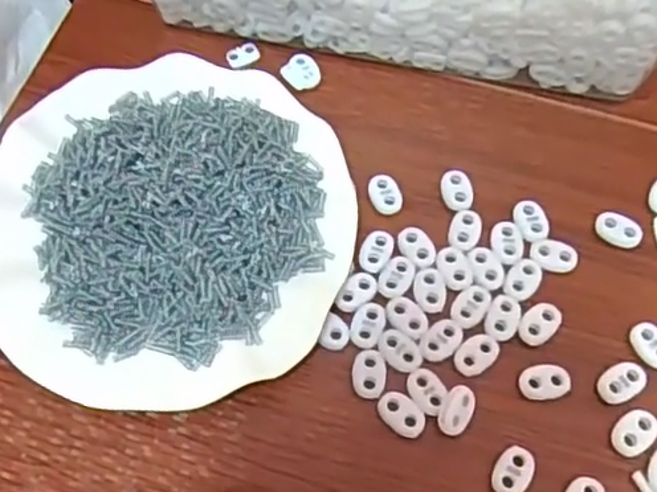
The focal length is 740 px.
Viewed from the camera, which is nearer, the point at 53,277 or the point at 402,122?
the point at 53,277

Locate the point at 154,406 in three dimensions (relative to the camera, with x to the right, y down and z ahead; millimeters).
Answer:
(-76, 71, 321)

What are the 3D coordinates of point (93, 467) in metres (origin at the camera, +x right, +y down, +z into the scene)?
(-0.108, 0.102, 0.333)

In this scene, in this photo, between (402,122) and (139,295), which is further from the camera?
(402,122)

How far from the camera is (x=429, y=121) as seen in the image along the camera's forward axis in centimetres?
41.9

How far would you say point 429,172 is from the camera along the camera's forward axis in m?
0.39

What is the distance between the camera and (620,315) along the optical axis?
0.36 metres

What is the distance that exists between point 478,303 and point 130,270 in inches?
6.63

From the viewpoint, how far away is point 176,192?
14.12 inches

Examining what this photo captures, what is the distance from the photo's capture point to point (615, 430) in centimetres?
33.6

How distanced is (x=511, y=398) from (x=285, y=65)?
218 mm

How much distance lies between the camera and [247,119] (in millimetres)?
379

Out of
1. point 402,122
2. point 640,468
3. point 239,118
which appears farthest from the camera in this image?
point 402,122

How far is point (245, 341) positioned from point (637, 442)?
17.9 centimetres

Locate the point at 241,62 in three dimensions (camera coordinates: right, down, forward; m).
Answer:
(-0.050, -0.106, 0.424)

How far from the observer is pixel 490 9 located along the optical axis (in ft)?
1.21

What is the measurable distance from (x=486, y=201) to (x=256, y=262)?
12.3 centimetres

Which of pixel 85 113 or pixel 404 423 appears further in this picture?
pixel 85 113

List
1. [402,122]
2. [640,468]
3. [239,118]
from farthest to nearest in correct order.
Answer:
1. [402,122]
2. [239,118]
3. [640,468]

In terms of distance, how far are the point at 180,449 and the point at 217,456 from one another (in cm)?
1.7

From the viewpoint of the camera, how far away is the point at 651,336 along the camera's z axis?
0.35m

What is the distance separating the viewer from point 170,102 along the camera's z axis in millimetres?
390

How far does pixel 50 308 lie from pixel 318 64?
0.653 ft
